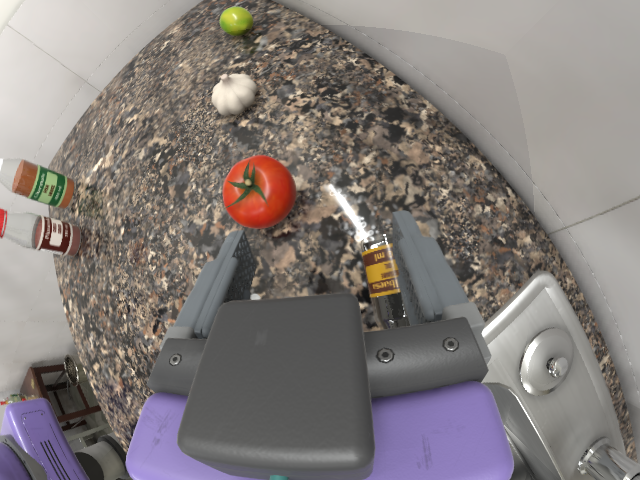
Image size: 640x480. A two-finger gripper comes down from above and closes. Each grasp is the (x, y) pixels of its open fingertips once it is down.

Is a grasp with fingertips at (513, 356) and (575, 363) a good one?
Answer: Yes

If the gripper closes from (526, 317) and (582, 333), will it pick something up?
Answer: No

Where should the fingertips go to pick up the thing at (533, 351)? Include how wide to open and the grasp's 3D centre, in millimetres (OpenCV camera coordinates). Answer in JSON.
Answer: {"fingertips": [[514, 355], [572, 367]], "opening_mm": 82, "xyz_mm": [214, 115, 178]}

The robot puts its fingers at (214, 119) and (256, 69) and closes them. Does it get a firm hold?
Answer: No

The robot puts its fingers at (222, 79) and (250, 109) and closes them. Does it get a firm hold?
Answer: Yes

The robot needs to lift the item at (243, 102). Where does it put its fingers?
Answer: [[219, 80], [250, 110]]

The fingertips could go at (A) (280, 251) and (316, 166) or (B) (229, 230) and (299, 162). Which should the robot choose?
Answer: B

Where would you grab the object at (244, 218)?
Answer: [[233, 232], [291, 158]]

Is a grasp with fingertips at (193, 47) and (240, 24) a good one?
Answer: No

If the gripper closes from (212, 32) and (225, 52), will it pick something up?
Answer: No

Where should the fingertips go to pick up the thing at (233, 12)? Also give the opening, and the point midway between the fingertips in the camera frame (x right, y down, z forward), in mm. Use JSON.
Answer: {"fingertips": [[218, 29], [259, 24]], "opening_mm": 80, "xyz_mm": [-124, -322, 313]}

